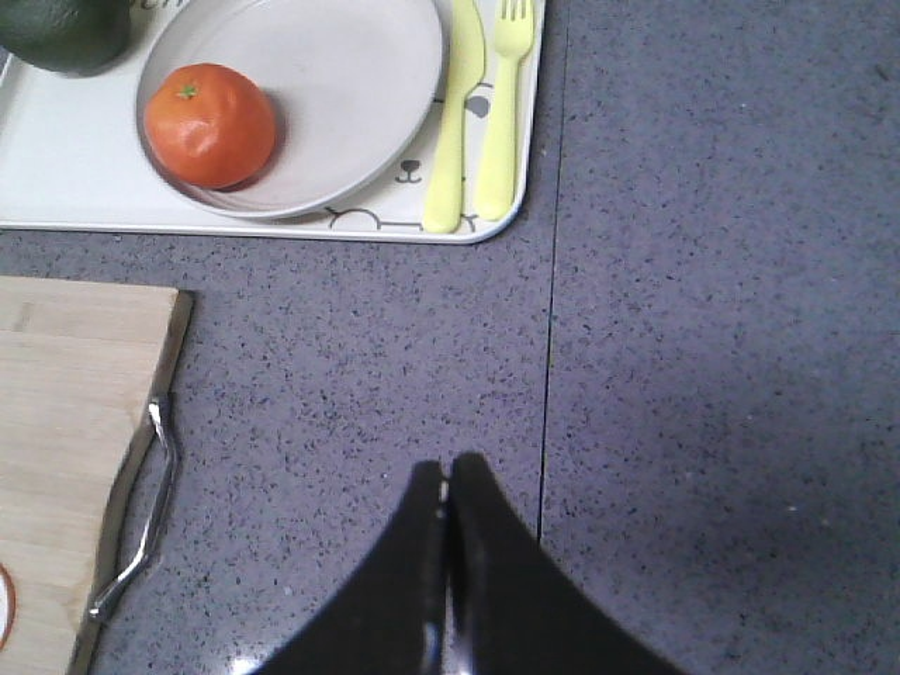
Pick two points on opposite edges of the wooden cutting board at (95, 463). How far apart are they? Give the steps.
True span ~ 19.5 cm
Endpoints: (95, 283), (95, 643)
Apparent span = 643 - 283 = 360 px
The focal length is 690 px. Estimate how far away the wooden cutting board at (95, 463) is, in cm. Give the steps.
Distance = focal length * true span / apparent span = 690 * 19.5 / 360 = 37.4 cm
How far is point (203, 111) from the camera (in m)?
0.383
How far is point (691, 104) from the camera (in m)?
0.396
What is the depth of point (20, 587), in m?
0.354
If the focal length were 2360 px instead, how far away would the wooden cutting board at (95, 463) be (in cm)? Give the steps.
Distance = focal length * true span / apparent span = 2360 * 19.5 / 360 = 127.8 cm
